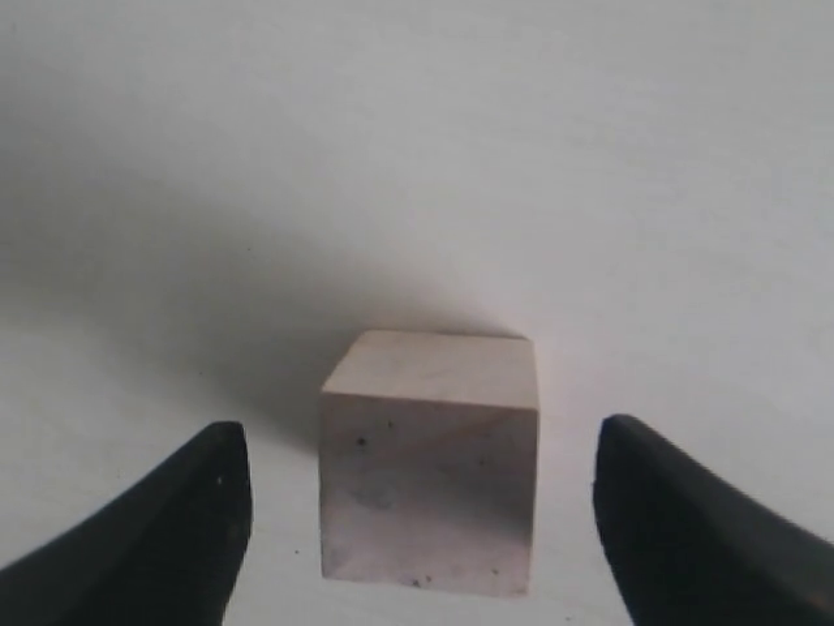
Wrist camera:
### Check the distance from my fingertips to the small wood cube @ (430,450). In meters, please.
0.007

